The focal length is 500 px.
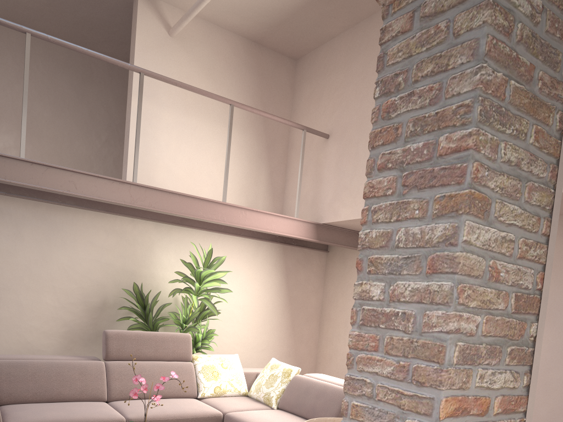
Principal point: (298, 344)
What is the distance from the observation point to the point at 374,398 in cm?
152

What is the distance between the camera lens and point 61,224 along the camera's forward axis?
4707 millimetres

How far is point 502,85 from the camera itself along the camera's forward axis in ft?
4.26

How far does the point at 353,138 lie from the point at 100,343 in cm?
333

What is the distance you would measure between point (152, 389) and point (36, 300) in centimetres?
150

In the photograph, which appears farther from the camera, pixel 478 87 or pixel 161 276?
pixel 161 276

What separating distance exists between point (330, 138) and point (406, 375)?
4.69 metres

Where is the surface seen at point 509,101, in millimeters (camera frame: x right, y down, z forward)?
(565, -647, 1331)

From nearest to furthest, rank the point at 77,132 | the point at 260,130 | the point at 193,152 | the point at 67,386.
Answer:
1. the point at 67,386
2. the point at 193,152
3. the point at 260,130
4. the point at 77,132

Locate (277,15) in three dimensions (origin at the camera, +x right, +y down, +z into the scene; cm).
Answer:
(-21, -340, 515)

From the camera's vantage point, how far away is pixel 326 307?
21.4 feet

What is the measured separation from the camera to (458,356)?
52.2 inches

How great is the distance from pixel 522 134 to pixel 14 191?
4.47m

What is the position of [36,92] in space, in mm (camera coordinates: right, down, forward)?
(-3163, -3040, 6020)

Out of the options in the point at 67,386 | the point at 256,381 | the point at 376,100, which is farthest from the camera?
the point at 256,381

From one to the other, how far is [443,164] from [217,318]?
4.62m

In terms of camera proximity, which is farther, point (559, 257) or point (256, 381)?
point (256, 381)

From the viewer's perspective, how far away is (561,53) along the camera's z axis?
1435 mm

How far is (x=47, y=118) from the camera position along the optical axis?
6119 millimetres

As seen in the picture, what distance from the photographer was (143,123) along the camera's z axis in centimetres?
512

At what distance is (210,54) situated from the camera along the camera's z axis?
5439 mm

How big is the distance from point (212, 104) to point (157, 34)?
83 centimetres

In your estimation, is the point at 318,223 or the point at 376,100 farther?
the point at 318,223
